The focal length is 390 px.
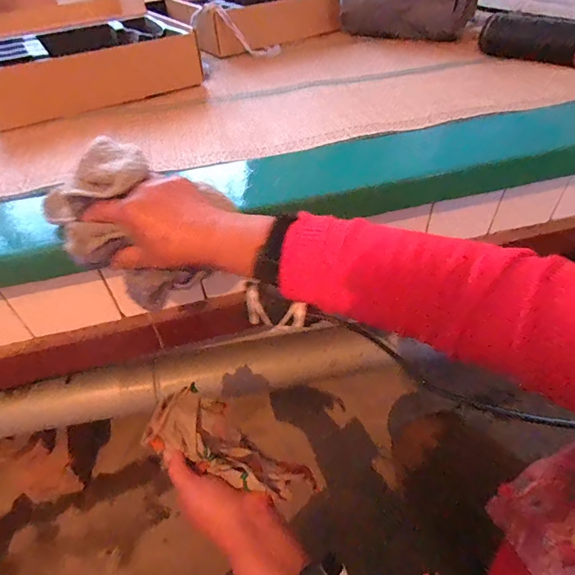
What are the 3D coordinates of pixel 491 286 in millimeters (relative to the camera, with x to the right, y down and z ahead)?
(148, -1, 283)

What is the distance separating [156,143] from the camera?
1.846 feet

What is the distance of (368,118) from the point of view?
0.584 m

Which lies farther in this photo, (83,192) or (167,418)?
(167,418)

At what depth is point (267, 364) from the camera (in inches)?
28.32

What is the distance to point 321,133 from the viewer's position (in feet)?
1.827

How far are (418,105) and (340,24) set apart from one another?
1.669ft

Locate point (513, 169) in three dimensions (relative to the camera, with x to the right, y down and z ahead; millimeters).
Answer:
(270, -141, 465)

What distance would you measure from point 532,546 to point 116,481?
89.9cm

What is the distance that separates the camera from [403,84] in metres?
0.683

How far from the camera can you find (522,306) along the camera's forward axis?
0.275 m

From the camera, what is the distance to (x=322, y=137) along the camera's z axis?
0.549 meters

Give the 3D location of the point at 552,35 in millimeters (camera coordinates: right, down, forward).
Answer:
(506, -482, 743)

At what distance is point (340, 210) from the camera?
0.448 m

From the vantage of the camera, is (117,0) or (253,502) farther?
(117,0)

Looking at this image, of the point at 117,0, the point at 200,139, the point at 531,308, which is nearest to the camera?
the point at 531,308

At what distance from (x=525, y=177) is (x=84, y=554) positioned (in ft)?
3.377

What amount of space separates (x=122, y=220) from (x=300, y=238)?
163 millimetres

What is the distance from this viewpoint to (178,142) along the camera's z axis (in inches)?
22.09

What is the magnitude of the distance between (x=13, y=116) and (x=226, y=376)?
545 mm

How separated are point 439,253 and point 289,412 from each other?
0.760 m

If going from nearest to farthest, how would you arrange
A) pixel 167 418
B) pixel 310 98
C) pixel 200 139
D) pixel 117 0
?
pixel 167 418, pixel 200 139, pixel 310 98, pixel 117 0
